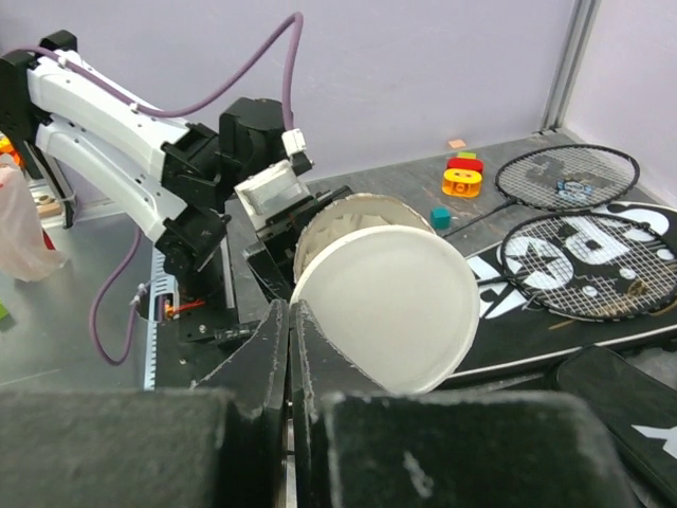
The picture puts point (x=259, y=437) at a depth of 5 centimeters.
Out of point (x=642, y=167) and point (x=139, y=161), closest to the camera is point (x=139, y=161).
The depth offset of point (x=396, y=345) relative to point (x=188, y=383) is -40 centimeters.
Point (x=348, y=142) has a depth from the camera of 95 centimeters.
